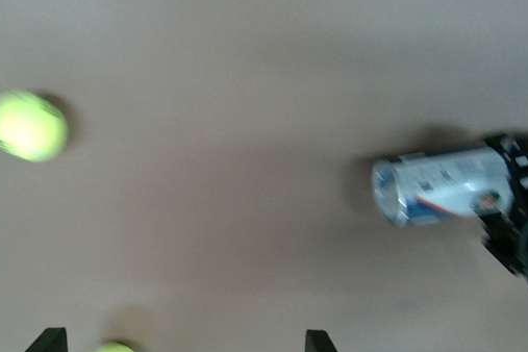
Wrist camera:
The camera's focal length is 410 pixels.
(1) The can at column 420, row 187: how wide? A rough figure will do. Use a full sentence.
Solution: The span of the can at column 420, row 187 from edge to edge is 7 centimeters.
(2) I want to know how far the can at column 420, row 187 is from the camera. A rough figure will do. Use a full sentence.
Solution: From the lens, the can at column 420, row 187 is about 41 centimeters away.
